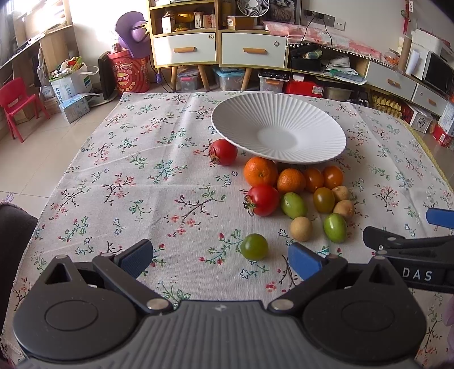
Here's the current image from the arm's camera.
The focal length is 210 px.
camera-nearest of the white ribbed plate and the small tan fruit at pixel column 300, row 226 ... small tan fruit
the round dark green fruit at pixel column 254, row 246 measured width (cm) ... 2.8
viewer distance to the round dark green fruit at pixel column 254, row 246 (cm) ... 19.9
